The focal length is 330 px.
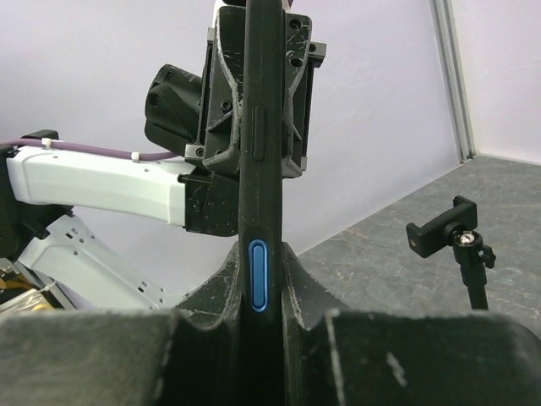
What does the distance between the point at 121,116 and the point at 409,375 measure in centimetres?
68.6

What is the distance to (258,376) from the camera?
88 mm

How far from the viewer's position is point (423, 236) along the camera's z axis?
33.3cm

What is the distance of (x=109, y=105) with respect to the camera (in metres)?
0.61

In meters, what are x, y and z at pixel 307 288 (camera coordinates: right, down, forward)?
(0.011, 0.024, 0.093)

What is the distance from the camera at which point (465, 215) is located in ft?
1.11

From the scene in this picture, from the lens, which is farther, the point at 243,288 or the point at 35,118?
the point at 35,118

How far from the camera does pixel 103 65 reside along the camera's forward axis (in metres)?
0.59

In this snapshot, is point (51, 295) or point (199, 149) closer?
point (199, 149)

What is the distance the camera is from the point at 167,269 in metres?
0.75

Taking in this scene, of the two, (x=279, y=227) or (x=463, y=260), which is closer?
(x=279, y=227)

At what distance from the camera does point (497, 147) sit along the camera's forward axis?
78.6 cm

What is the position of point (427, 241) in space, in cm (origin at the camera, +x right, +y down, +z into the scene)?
(16.2, 3.9, 33.7)

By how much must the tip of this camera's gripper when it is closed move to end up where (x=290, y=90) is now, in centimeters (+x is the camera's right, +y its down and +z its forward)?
(1.3, -7.7, 1.7)

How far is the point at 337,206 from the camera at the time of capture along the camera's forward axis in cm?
82.3

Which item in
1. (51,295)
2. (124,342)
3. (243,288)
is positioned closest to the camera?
(124,342)

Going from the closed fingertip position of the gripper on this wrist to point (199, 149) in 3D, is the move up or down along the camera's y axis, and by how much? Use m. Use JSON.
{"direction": "up", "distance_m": 0.056}

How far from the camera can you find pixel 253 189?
9.4 centimetres

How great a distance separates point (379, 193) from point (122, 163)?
2.215 ft

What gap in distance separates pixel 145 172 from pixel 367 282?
1.390 ft

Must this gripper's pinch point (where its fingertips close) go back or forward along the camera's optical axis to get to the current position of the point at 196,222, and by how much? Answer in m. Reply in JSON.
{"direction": "forward", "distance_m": 0.168}

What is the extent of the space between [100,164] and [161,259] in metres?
0.45

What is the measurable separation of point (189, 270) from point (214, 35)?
632 millimetres

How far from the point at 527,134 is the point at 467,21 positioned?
0.28m

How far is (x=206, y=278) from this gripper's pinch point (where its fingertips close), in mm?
670

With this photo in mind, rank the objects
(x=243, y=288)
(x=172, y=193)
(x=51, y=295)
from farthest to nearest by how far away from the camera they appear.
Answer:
(x=51, y=295), (x=172, y=193), (x=243, y=288)

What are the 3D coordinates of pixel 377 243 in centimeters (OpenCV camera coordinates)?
(21.7, 7.9, 66.2)
